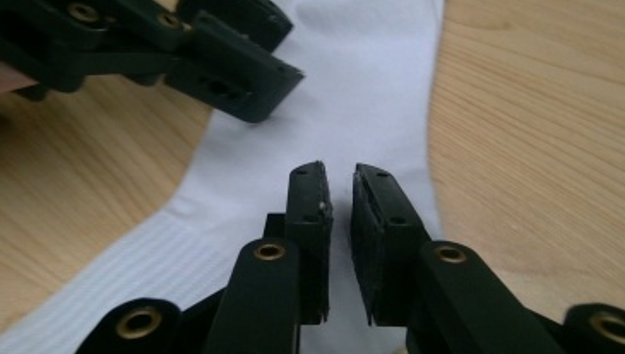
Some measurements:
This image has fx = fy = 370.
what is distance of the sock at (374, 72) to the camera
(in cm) 16.5 centimeters
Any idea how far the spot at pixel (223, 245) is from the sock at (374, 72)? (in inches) 3.9 inches
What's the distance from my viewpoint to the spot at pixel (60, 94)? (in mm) 164 millimeters
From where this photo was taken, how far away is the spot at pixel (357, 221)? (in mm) 94 millimeters
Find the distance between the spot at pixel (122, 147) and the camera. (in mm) 148 millimeters
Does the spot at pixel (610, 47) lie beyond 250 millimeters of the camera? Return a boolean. false
